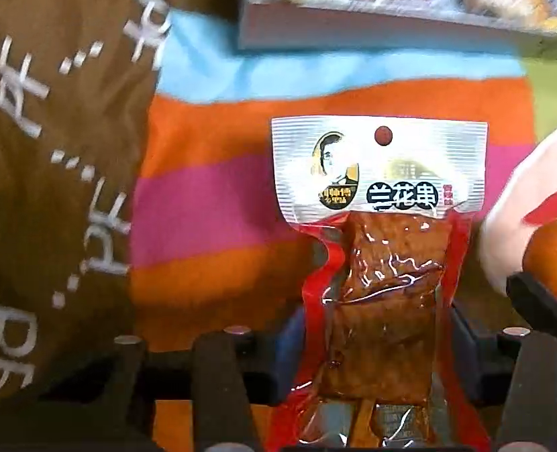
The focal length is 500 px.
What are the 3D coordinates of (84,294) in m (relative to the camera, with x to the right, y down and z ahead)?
(-0.068, 0.024, 0.163)

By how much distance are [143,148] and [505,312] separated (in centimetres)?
18.4

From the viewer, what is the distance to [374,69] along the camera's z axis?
0.237 meters

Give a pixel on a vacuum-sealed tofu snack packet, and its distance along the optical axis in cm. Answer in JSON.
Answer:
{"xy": [381, 259], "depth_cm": 14.4}

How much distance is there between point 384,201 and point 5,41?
153 mm

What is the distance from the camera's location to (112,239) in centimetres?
18.3

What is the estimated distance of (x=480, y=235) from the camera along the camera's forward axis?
228 mm

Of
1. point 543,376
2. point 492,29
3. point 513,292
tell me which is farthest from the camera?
point 492,29

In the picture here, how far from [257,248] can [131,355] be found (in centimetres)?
10.6

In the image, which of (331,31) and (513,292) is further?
(331,31)

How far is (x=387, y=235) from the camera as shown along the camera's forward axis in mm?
147

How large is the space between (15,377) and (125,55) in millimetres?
139

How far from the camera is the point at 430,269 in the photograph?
0.465ft

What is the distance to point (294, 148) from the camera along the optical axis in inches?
6.11

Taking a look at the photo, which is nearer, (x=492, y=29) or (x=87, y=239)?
(x=87, y=239)

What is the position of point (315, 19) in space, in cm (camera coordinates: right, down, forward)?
(1.4, -8.9, 20.5)

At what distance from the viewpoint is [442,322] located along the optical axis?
0.137 metres

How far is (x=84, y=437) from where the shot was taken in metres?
0.067
